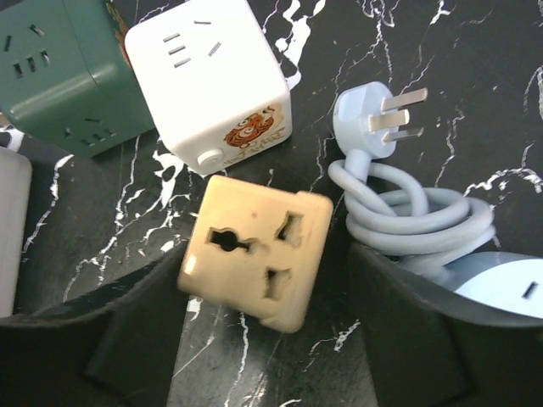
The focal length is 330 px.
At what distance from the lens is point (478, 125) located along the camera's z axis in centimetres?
17.9

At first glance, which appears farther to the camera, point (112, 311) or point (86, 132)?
point (86, 132)

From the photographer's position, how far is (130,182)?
0.619ft

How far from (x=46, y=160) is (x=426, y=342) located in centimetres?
21.6

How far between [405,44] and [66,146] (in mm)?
192

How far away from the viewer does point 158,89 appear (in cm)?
13.5

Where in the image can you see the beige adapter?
[254, 246]

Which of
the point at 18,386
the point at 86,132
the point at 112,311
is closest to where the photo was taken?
the point at 18,386

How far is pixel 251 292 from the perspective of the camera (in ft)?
0.38

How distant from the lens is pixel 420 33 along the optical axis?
18.9cm

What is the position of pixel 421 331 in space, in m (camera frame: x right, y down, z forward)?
(0.034, 0.029, 0.078)

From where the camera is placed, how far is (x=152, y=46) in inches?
5.40

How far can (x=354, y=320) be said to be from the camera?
6.66 inches

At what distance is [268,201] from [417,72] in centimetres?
12.9

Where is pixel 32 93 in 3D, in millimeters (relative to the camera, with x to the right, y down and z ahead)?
(-101, -48, 137)

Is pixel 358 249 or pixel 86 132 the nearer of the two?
pixel 358 249

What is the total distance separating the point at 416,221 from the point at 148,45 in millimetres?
130

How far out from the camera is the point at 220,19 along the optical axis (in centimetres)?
13.6
